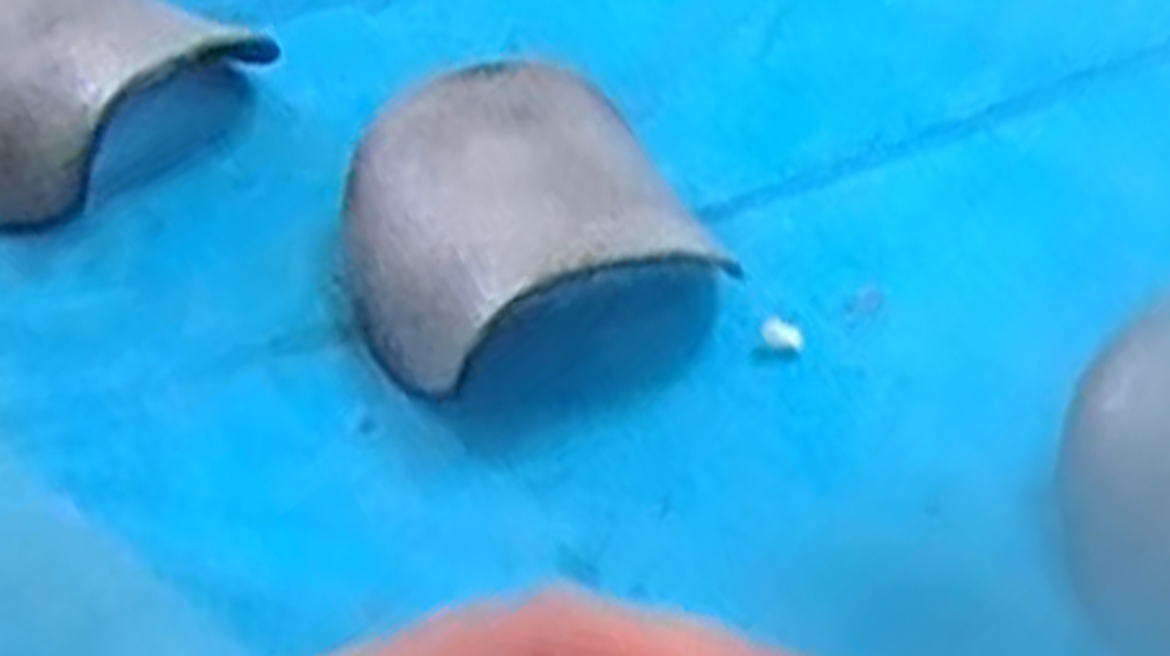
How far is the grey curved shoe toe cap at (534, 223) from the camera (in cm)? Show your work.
Opposite edges: (343, 288), (650, 156)
Actual size ≈ 8.2 cm
Apparent size = √((650 − 343)² + (288 − 156)²) = 334 px
Focal length ≈ 1980 px
Depth = focal length × actual size ÷ apparent size = 1980 × 8.2 ÷ 334 = 48.6 cm
